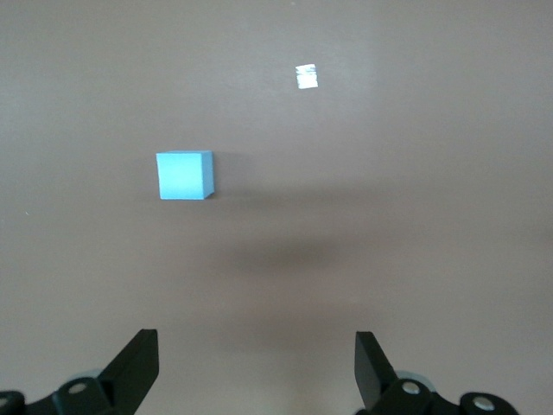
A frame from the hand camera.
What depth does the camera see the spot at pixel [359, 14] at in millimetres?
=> I'd say 434 millimetres.
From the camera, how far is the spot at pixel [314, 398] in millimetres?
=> Roughly 595 millimetres.
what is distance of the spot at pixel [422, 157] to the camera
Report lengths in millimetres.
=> That's 480 millimetres.
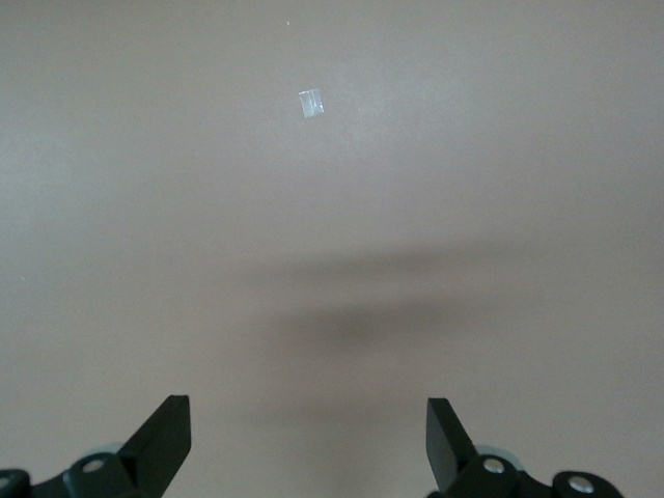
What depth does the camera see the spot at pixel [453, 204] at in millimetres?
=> I'd say 490 millimetres.
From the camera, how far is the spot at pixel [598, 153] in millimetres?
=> Roughly 461 millimetres.
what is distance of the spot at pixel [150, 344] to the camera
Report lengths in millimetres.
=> That's 574 millimetres.
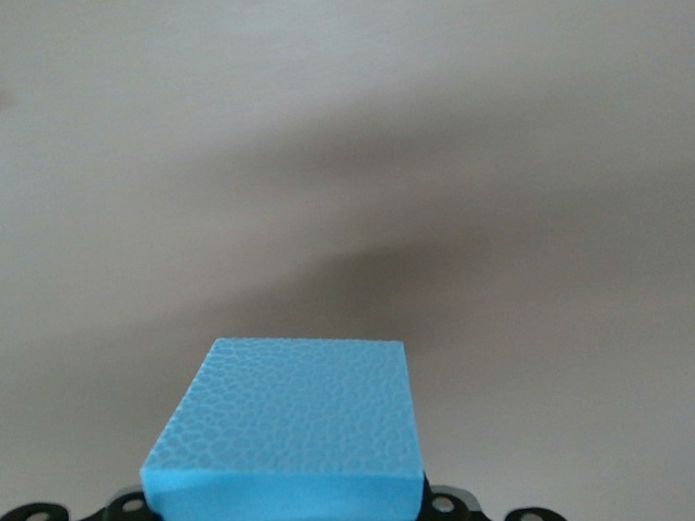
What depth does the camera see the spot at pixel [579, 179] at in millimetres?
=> I'd say 266 millimetres.
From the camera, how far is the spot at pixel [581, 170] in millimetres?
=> Roughly 265 millimetres.
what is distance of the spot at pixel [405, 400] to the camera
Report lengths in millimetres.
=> That's 132 millimetres.
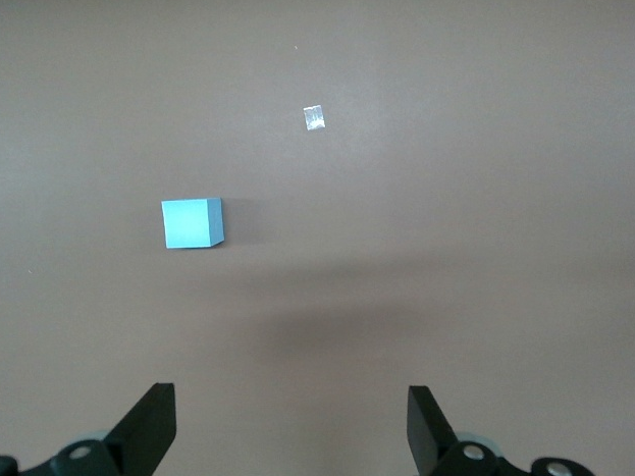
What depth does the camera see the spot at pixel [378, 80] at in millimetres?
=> I'd say 520 millimetres.
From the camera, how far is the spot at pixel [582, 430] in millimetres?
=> Roughly 589 millimetres.
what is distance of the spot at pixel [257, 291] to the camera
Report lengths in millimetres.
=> That's 575 millimetres.
